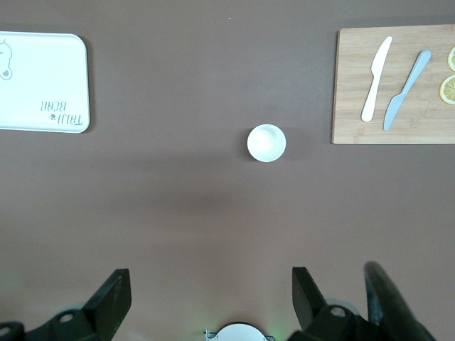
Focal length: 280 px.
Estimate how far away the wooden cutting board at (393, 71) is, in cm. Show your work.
Actual size ≈ 23.9 cm
Edge pixels: (393, 27), (393, 143)
Size in pixels = 143 − 27 = 116 px
Distance = focal length × actual size / size in pixels = 280 × 23.9 / 116 = 57.7 cm
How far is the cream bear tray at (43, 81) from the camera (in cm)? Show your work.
Actual size ≈ 22.4 cm
Edge pixels: (45, 33), (45, 131)
Size in pixels = 131 − 33 = 98 px
Distance = focal length × actual size / size in pixels = 280 × 22.4 / 98 = 64.0 cm
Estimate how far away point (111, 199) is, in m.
0.691
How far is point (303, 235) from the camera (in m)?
0.672
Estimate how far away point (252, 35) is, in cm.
59.1
